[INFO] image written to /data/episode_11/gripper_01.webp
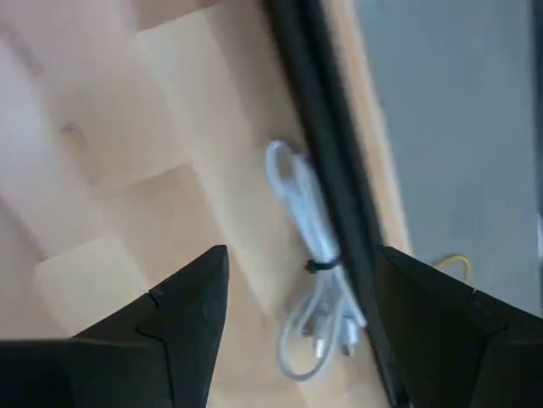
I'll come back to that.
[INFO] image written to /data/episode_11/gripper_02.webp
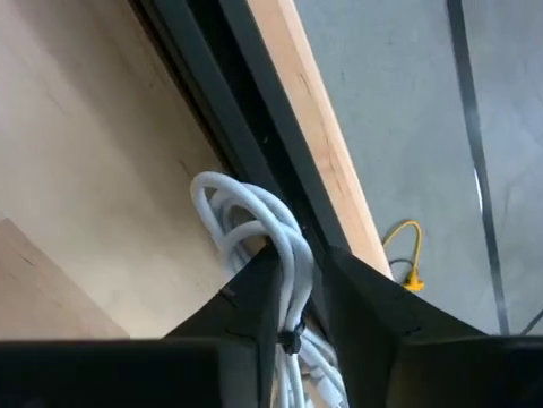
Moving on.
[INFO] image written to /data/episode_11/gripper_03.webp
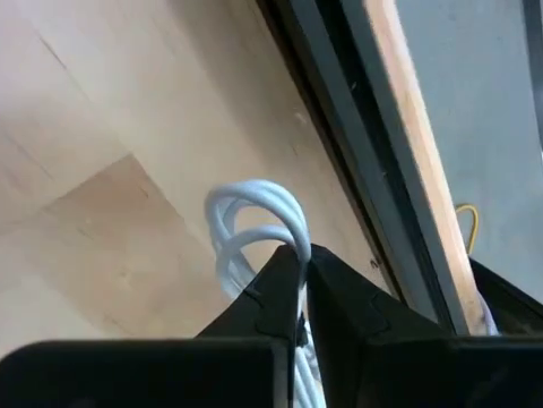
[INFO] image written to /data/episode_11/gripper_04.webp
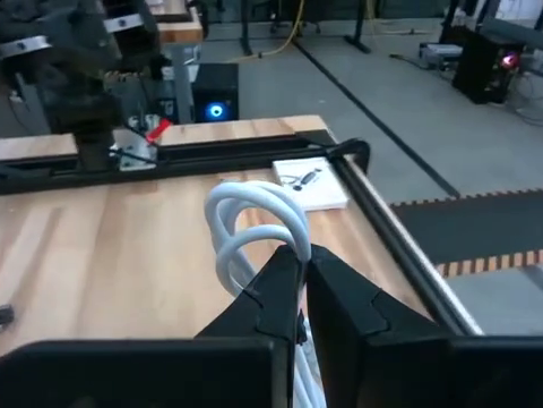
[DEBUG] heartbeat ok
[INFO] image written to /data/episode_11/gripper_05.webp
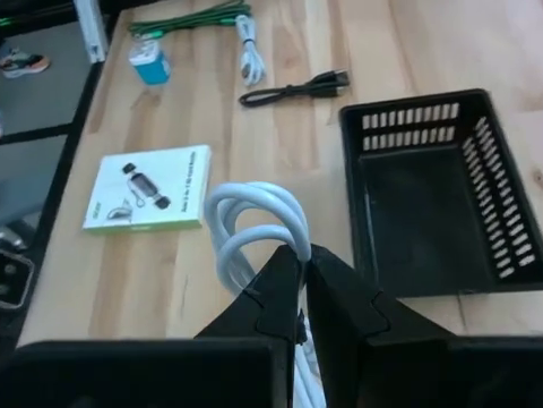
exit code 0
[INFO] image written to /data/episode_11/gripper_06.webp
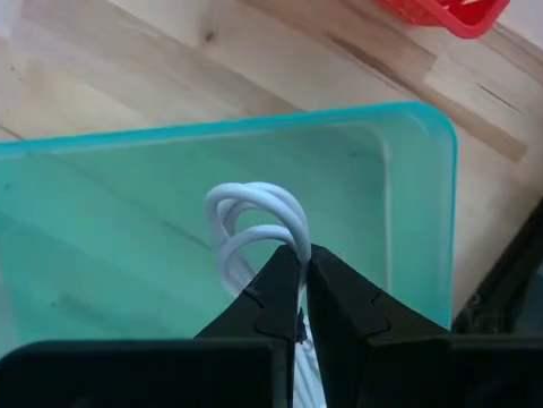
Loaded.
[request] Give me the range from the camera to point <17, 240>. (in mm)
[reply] 222
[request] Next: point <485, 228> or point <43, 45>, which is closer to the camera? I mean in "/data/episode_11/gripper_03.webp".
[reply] point <43, 45>
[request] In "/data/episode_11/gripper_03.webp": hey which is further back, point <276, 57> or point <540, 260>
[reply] point <540, 260>
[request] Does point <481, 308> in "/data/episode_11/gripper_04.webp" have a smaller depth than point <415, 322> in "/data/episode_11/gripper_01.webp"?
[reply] nope
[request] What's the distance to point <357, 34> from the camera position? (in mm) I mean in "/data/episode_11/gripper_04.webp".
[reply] 4219
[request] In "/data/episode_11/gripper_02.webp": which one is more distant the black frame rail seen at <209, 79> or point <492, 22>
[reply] point <492, 22>
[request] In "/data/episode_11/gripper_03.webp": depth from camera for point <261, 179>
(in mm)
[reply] 125
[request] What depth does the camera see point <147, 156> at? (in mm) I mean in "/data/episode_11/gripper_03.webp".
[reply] 109
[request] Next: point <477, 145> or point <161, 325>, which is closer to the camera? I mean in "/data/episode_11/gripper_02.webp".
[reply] point <161, 325>
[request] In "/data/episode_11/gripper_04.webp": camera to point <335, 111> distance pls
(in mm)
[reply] 2790
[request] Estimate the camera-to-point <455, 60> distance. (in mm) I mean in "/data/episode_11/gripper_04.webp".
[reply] 3457
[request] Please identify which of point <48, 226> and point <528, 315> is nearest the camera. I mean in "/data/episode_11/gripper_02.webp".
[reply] point <48, 226>
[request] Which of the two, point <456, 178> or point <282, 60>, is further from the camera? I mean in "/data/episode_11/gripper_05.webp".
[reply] point <282, 60>
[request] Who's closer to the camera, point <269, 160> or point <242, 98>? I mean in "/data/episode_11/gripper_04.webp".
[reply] point <269, 160>
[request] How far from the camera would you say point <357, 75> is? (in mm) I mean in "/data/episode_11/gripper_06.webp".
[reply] 194
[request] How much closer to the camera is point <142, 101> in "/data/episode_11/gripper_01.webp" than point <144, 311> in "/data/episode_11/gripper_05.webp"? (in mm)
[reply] 158
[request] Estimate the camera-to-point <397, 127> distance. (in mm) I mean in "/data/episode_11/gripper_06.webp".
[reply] 200
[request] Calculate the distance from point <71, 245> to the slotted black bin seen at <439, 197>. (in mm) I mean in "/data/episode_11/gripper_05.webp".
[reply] 339
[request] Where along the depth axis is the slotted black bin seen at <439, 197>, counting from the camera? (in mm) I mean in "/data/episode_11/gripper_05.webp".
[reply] 297
